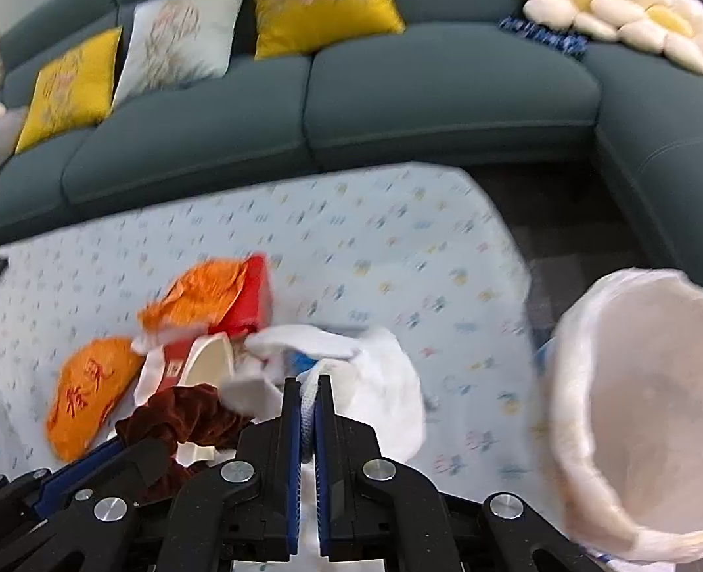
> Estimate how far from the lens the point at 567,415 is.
25.7 cm
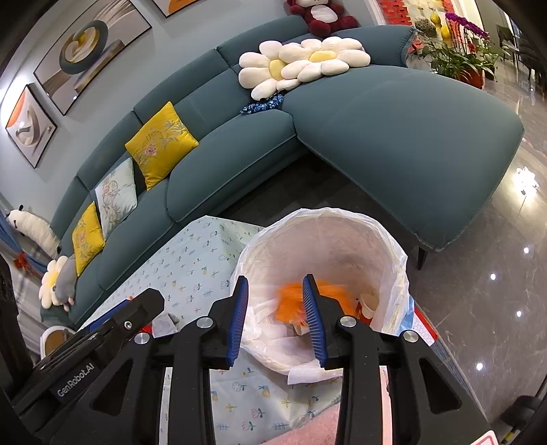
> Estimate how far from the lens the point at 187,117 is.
112.5 cm
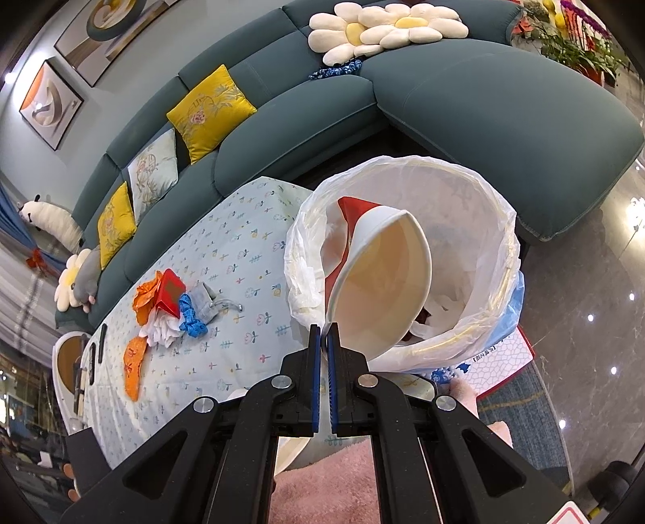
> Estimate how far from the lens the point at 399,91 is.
57.9 cm
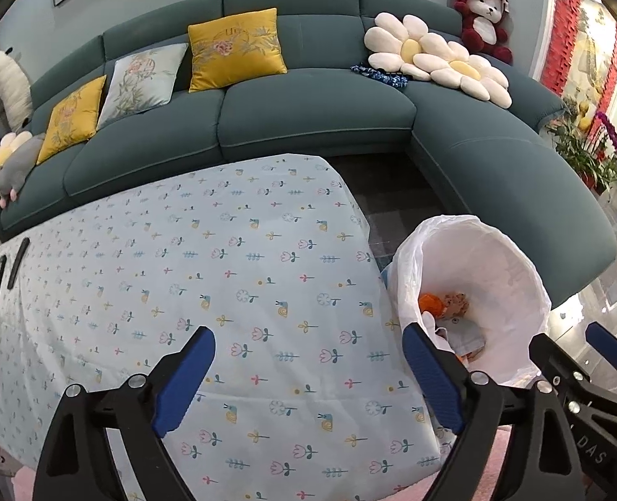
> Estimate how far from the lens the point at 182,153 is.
73.9 cm
